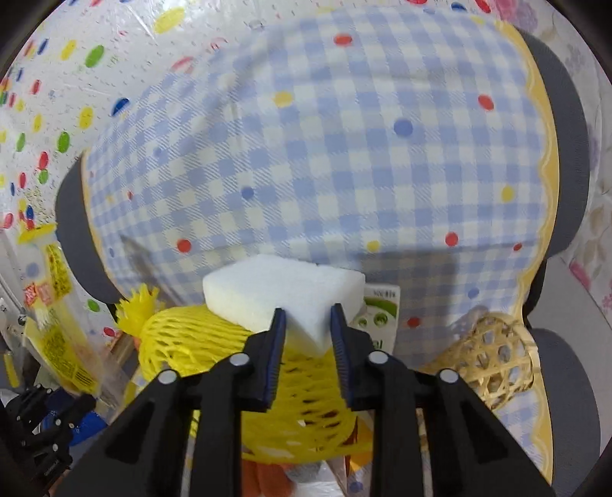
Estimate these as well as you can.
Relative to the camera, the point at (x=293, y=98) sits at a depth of 15.0 centimeters.
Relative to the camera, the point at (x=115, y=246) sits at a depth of 24.2 centimeters.
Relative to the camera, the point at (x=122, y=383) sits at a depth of 28.7 centimeters.
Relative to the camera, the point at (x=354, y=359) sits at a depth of 8.0 centimeters.
